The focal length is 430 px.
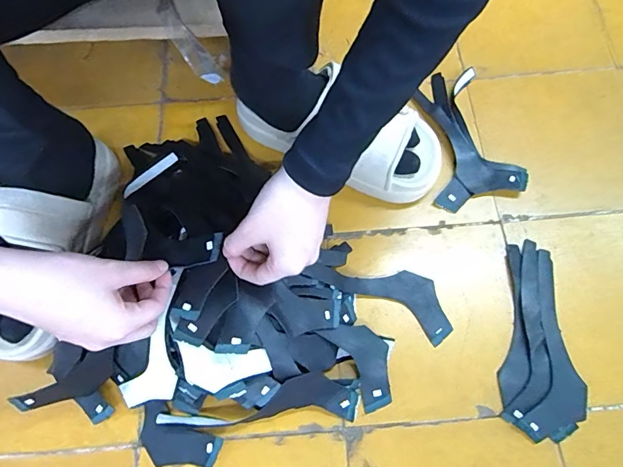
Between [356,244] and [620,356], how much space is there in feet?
0.936

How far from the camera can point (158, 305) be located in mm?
359

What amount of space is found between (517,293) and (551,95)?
0.260m

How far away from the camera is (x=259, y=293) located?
0.392m

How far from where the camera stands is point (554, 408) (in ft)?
1.353

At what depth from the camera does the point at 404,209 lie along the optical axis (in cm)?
49.5

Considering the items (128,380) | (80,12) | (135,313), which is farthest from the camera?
(80,12)

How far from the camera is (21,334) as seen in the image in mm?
413

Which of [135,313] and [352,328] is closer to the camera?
[135,313]

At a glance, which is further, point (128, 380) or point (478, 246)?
point (478, 246)

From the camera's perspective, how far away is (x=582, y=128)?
51.5cm

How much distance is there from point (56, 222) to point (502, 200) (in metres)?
0.471

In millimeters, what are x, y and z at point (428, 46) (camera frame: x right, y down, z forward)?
(74, -117, 269)

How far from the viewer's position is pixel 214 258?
388 mm

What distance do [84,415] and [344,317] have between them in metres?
0.276

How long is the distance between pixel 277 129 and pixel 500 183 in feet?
0.867

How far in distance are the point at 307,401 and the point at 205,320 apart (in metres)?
0.126

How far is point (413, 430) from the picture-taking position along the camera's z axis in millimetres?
412

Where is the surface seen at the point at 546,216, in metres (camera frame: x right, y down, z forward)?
(0.266, -0.019, 0.486)

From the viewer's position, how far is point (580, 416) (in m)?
0.410

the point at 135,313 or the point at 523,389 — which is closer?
the point at 135,313

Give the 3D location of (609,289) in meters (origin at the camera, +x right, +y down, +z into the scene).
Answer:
(0.315, 0.059, 0.453)

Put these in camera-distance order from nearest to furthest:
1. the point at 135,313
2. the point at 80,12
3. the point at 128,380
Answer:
the point at 135,313, the point at 128,380, the point at 80,12
